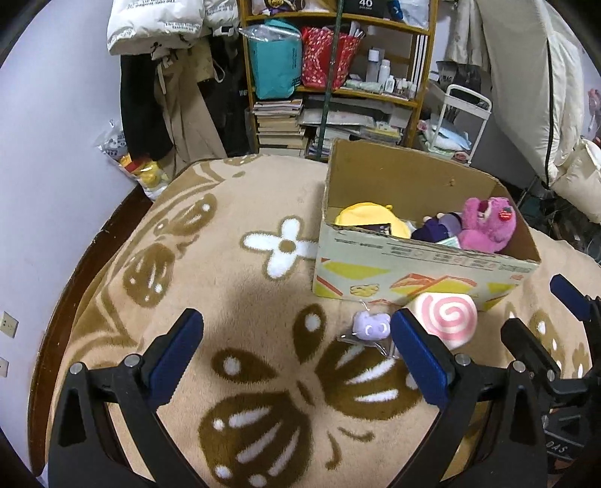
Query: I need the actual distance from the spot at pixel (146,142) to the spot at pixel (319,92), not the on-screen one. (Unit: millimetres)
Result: Around 697 millimeters
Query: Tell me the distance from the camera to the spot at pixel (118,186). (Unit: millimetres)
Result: Around 839 millimeters
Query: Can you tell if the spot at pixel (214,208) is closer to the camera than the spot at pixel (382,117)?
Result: Yes
